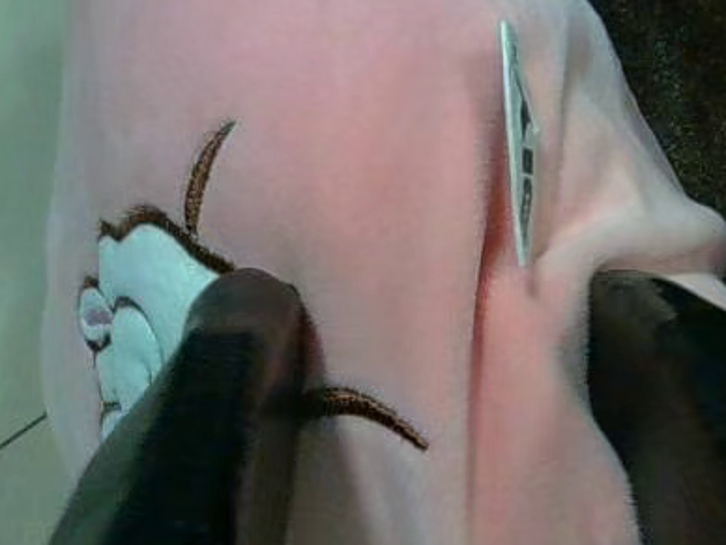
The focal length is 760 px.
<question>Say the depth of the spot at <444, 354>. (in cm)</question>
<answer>I'd say 8.5 centimetres.</answer>
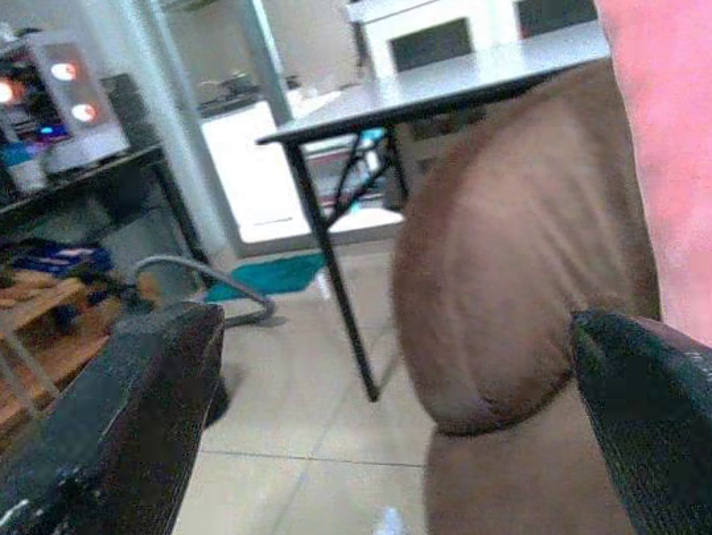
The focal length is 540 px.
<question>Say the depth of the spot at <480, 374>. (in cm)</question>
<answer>I'd say 58.8 centimetres.</answer>
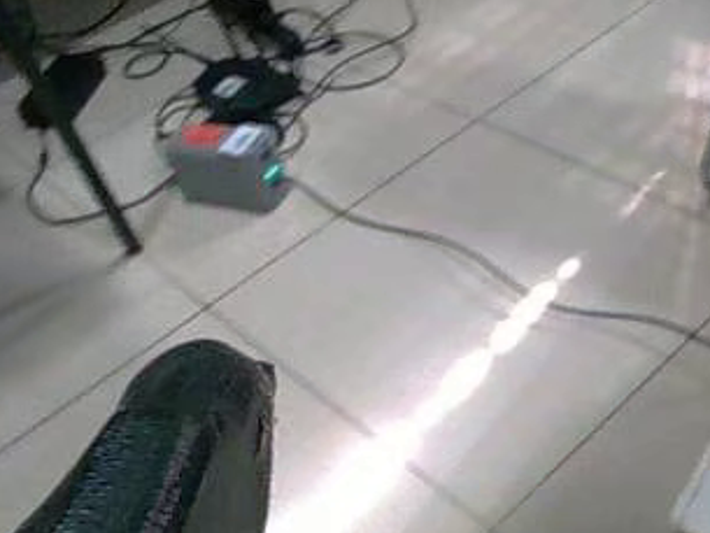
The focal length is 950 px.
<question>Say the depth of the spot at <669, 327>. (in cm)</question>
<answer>I'd say 104.9 centimetres.</answer>
